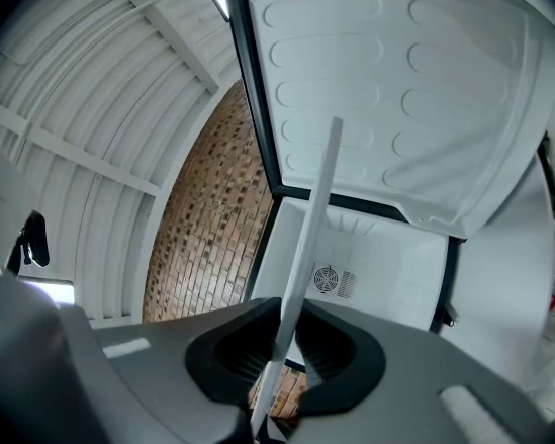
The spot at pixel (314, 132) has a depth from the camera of 21.8 centimetres.
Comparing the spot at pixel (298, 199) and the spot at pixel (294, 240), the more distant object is the spot at pixel (294, 240).
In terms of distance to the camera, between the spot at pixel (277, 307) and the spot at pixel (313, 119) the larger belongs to the spot at pixel (313, 119).
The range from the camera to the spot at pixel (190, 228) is 101.7 centimetres.
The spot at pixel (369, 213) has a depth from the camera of 30.4 centimetres.
